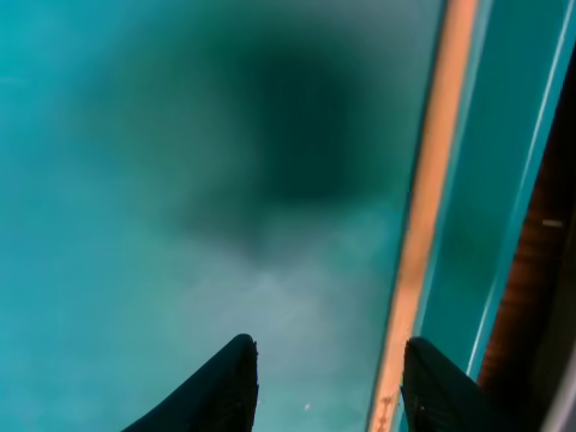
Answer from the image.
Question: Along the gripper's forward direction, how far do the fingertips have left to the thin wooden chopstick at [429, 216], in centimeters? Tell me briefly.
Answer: 3.0 centimeters.

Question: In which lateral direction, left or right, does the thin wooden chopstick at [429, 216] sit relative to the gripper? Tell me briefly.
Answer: Right, I think.

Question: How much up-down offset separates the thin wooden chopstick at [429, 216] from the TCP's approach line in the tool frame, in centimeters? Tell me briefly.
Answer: 2.4 centimeters up in the wrist view.

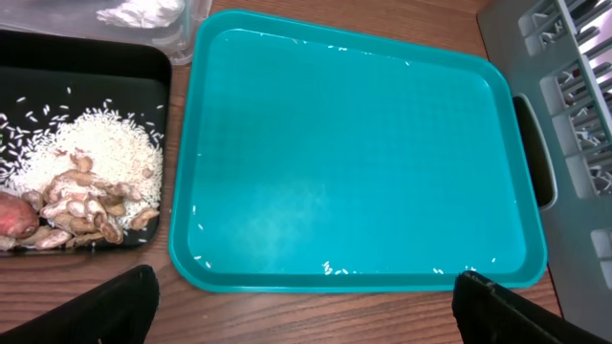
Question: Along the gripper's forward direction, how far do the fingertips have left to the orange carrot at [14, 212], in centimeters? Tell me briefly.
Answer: 12.3 centimeters.

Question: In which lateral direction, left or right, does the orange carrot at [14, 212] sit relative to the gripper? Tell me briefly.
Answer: Left, I think.

